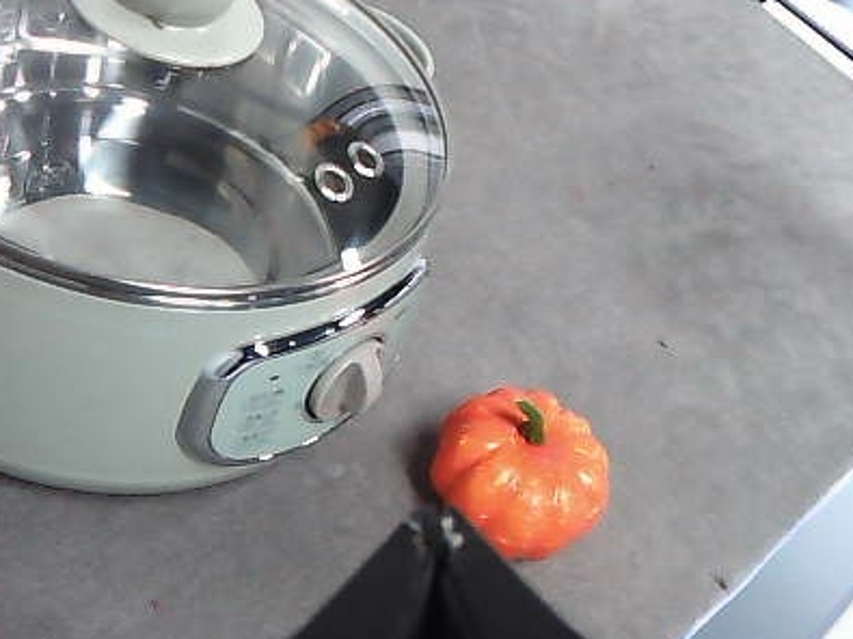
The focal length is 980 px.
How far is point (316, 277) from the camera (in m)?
0.346
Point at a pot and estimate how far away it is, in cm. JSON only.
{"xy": [124, 167], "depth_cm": 49.9}
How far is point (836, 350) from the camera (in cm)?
65.7
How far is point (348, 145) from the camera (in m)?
0.465
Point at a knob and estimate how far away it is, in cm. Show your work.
Location: (344, 389)
Edges: (309, 413), (381, 362)
Size in pixels = √((381 - 309)² + (413 - 362)²) = 88 px
Physical size ≈ 3.4 cm
Distance from the camera = focal length × physical size / size in pixels = 980 × 3.4 / 88 = 37.9 cm
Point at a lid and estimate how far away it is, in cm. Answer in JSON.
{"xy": [100, 87], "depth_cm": 46.2}
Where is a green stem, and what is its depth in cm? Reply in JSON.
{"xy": [532, 428], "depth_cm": 44.5}
